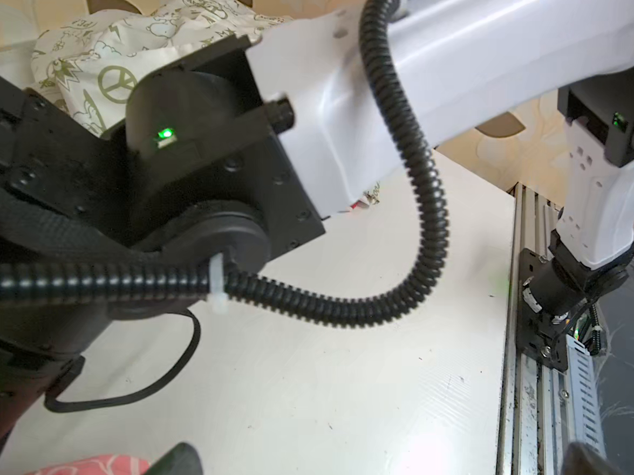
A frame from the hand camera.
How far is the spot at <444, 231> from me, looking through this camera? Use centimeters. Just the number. 11.6
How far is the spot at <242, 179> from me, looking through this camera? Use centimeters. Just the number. 14.7
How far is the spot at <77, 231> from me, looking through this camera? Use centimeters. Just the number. 14.2
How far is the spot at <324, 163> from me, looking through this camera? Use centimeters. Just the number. 15.0
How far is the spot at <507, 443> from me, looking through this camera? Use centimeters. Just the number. 33.0
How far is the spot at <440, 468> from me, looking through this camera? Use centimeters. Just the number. 30.3
